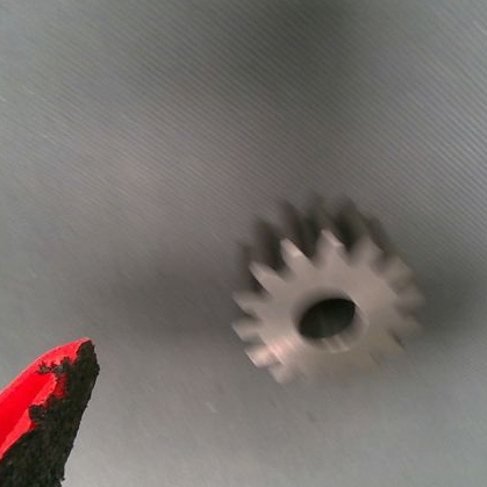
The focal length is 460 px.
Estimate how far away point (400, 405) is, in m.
0.15
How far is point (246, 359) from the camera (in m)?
0.14
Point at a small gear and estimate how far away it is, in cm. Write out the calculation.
Position in the image: (330, 301)
Edges: (315, 201), (335, 374)
Size in the image = √((335 − 315)² + (374 − 201)²) = 174 px
Actual size ≈ 4.3 cm
Distance = focal length × actual size ÷ size in the image = 460 × 4.3 ÷ 174 = 11.4 cm
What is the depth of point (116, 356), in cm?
13.8
